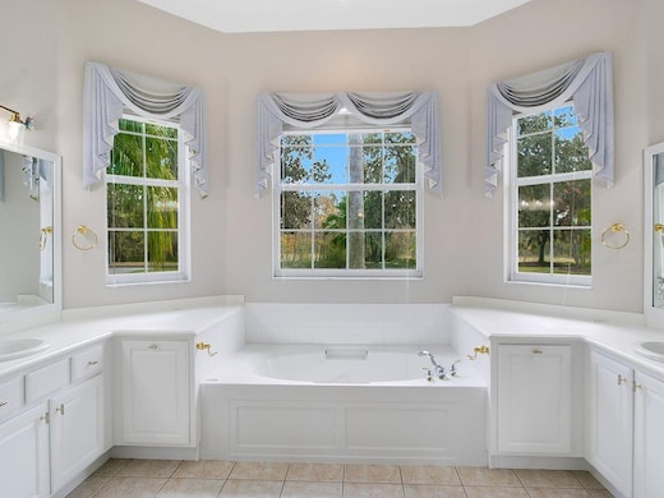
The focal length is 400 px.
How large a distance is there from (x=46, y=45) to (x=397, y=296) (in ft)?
9.74

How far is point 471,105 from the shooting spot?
3.17 metres

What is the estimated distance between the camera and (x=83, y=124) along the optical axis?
9.30ft

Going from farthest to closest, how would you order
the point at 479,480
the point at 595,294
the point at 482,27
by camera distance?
1. the point at 482,27
2. the point at 595,294
3. the point at 479,480

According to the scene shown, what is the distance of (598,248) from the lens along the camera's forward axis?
8.54 feet

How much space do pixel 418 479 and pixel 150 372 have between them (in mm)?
1651

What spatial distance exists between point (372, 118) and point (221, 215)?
144cm

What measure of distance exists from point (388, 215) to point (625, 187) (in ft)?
5.38

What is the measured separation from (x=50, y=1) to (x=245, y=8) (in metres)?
1.23

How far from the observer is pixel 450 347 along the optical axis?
3.13m

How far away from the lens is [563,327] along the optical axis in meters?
2.42

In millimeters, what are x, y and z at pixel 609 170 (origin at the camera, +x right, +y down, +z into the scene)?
(1786, -504, 2517)

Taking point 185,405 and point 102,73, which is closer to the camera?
point 185,405

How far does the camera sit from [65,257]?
2.78 meters

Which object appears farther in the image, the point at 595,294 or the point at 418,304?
the point at 418,304

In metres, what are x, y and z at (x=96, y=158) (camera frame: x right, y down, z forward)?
(-1.60, -0.61, 2.83)

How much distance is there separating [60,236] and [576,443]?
11.2 ft

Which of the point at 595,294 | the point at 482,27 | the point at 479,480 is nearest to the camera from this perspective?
the point at 479,480

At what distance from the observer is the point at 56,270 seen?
107 inches

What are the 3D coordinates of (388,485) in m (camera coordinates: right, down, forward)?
(0.31, 1.28, 2.16)

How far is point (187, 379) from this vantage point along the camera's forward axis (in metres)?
2.39

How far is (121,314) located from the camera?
9.70 ft
